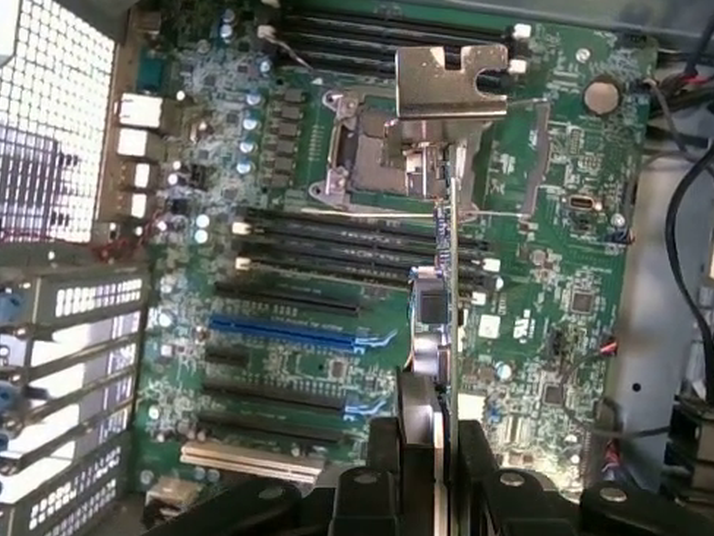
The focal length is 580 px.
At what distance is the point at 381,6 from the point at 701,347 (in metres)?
0.282

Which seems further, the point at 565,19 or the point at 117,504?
the point at 117,504

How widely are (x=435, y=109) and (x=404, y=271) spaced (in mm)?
217

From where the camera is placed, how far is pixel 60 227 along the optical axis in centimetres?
29.5

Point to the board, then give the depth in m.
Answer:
(559, 314), 0.339 m

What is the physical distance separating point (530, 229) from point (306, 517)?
270 mm

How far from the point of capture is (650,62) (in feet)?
1.078

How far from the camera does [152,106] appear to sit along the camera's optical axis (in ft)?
1.072

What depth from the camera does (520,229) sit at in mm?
339

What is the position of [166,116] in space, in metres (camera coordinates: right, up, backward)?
(-0.110, 0.087, -0.335)

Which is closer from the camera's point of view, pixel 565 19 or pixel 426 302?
pixel 426 302

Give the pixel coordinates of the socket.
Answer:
[379, 147]

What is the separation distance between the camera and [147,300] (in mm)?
361

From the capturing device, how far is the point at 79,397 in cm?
30.4

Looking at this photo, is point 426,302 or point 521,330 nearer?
point 426,302

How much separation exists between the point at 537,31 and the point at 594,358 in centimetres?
19.7

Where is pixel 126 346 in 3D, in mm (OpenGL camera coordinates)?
(-136, -46, -346)

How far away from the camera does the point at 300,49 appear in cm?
34.4

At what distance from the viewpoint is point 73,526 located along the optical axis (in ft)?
1.021
